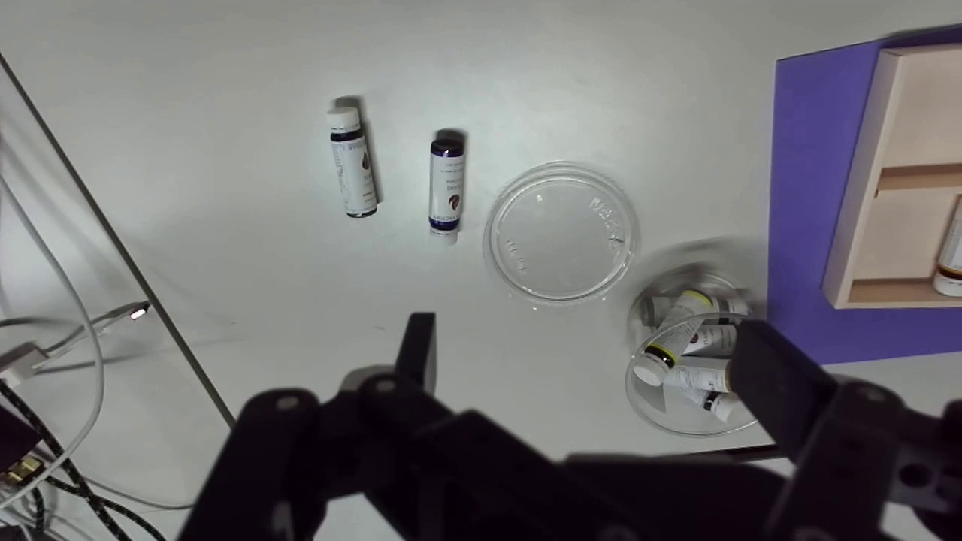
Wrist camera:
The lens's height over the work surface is 39.2 centimeters.
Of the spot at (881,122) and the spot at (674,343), the spot at (674,343) is higher.
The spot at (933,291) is 1.8 centimeters above the work surface.
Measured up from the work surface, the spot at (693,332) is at 5.4 centimeters.
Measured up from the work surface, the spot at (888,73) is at 1.9 centimeters.
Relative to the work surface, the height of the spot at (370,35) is 0.0 centimeters.
